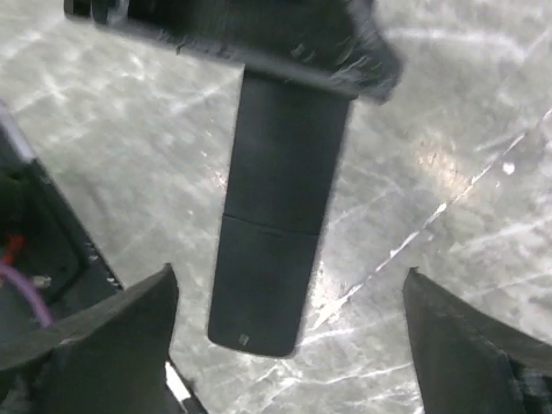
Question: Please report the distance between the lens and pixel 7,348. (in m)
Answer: About 0.089 m.

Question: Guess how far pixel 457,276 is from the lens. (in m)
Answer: It's about 0.266 m away.

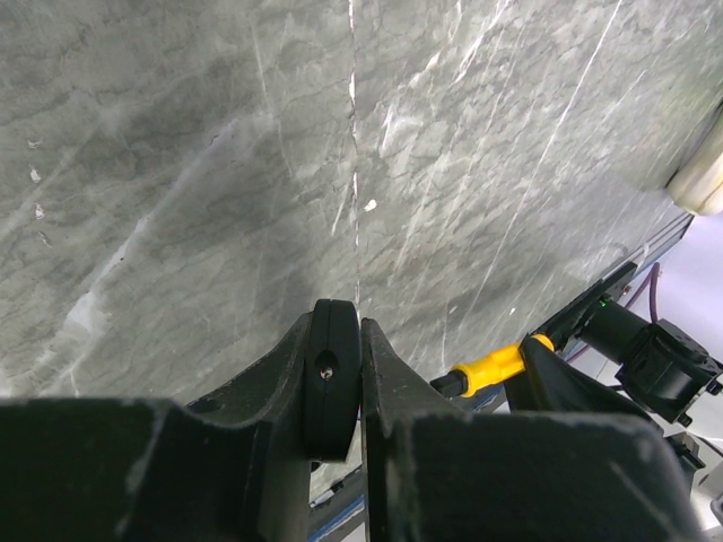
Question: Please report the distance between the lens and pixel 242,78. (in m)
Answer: About 0.135 m.

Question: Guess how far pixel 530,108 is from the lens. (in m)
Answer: It's about 0.242 m away.

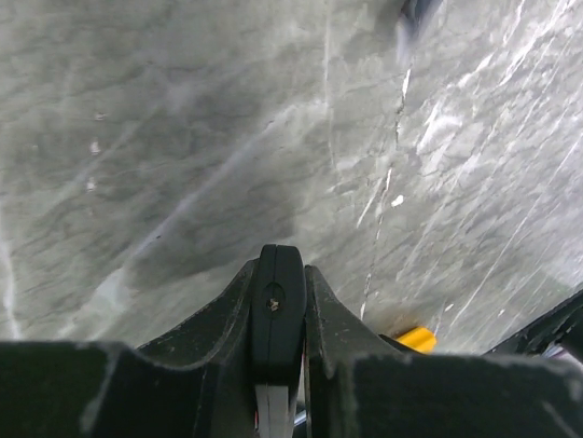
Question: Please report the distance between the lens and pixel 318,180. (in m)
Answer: About 0.155 m.

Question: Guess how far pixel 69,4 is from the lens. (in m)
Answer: It's about 0.088 m away.

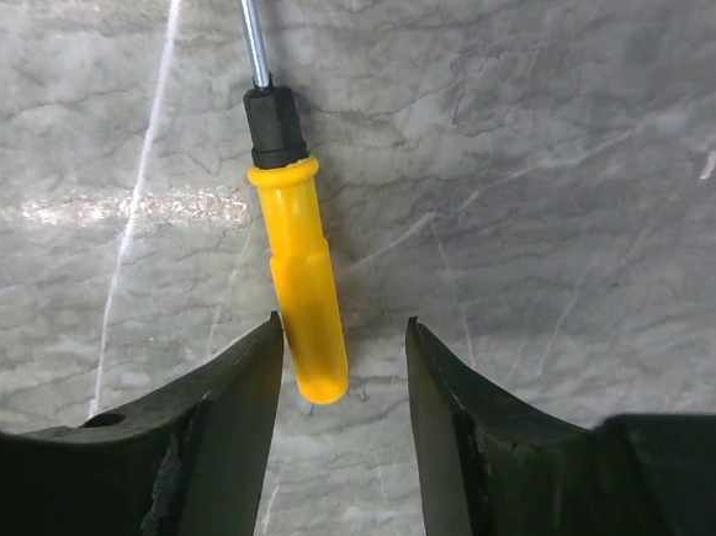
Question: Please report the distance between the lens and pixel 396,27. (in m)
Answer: About 0.125 m.

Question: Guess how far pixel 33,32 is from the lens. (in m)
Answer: It's about 0.123 m away.

